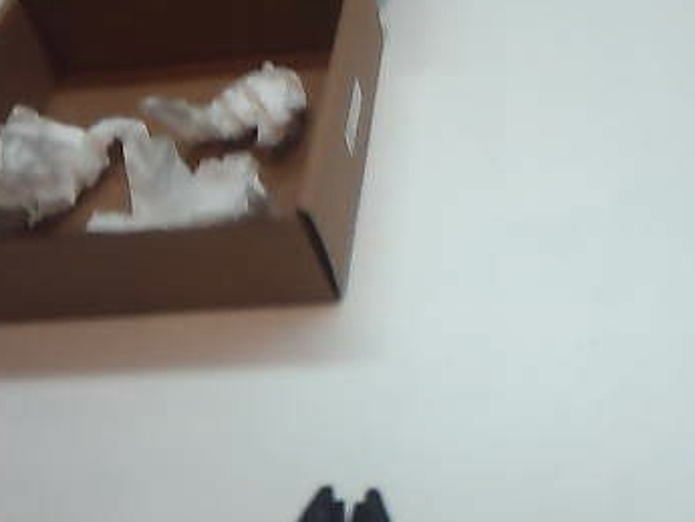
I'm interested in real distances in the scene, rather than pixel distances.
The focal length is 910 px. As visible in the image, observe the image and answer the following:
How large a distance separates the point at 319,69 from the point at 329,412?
0.215m

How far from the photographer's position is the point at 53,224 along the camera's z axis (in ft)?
1.571

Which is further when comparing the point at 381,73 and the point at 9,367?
the point at 381,73

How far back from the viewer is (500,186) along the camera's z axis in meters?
0.425

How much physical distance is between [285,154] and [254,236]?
0.354 feet

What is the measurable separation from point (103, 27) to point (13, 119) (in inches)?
3.57

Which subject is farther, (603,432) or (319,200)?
(319,200)

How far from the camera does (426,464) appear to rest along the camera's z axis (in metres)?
0.350

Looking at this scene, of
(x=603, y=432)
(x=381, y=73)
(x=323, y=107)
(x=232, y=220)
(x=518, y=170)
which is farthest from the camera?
(x=381, y=73)

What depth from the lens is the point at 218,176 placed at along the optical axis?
0.403 metres

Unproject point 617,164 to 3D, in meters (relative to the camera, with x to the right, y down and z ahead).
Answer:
(0.125, -0.044, 0.415)

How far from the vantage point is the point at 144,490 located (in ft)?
1.230

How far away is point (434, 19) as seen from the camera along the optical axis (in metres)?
0.515

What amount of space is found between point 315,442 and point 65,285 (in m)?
0.133

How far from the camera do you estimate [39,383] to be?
0.421 meters

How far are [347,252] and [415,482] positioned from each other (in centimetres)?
11.1

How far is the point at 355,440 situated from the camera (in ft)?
1.194

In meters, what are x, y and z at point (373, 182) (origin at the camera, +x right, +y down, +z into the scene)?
(0.013, -0.038, 0.447)

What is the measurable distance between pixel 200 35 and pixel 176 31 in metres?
0.014

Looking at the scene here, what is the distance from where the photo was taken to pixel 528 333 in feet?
1.223

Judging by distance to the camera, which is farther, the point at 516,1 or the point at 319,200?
the point at 516,1

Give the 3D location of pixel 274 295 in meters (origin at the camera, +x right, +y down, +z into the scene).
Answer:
(-0.031, 0.015, 0.405)

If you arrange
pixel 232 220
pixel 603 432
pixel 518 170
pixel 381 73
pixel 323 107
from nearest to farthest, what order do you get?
pixel 603 432, pixel 232 220, pixel 323 107, pixel 518 170, pixel 381 73
